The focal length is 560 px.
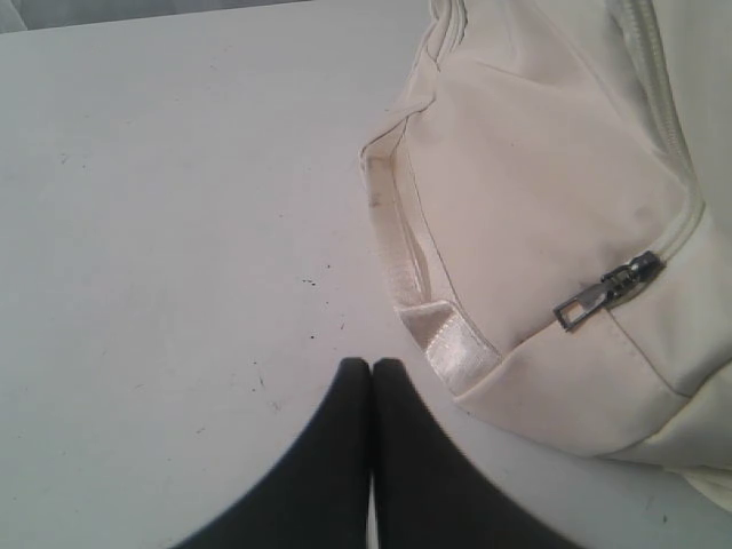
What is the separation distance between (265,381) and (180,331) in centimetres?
6.2

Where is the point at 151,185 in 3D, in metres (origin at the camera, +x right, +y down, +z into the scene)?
(-0.153, -0.046, 0.407)

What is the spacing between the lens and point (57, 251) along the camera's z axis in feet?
1.179

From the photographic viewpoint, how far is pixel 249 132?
454mm

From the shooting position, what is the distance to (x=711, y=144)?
0.152 metres

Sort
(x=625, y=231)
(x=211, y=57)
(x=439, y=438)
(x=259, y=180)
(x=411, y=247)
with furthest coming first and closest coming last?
(x=211, y=57) > (x=259, y=180) > (x=411, y=247) > (x=625, y=231) > (x=439, y=438)

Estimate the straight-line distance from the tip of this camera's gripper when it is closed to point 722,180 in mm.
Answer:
114

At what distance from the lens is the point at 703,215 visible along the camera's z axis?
177 millimetres

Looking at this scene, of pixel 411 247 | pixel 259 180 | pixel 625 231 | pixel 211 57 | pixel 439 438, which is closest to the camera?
pixel 439 438

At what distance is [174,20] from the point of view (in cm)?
65.9

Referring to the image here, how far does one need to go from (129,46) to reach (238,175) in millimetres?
307

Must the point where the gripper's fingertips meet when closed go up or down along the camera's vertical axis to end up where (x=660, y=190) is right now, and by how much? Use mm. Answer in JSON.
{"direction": "up", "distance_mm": 52}

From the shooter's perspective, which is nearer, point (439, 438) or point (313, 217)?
point (439, 438)

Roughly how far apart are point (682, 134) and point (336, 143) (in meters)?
0.294

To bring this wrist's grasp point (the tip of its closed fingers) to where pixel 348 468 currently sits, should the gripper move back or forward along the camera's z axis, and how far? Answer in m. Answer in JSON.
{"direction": "back", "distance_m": 0.043}

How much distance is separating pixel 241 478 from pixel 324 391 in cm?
5.2

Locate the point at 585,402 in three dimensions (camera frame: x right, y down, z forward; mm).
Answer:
(80, 55, 205)

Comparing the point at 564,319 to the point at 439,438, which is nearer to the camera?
the point at 439,438

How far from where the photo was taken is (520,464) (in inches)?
9.18

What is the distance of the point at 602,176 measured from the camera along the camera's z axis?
8.19 inches

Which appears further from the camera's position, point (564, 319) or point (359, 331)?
point (359, 331)

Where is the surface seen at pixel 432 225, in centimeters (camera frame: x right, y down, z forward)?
(3.5, -1.2, 28.5)

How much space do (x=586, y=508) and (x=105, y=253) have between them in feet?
0.980

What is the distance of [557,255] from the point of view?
0.222 metres

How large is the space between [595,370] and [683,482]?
7.0cm

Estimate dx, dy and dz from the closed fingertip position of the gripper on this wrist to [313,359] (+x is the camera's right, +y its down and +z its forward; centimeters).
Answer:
(-2.7, 2.3, 16.2)

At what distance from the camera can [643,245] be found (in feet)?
0.653
